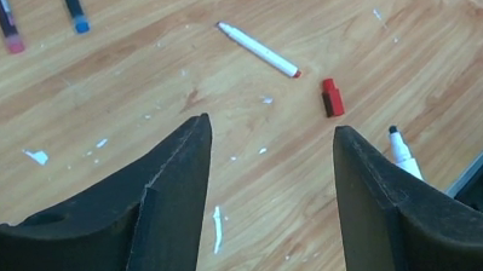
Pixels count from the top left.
Right now, the white pen @ (258, 48) is 26 cm from the gripper tips.
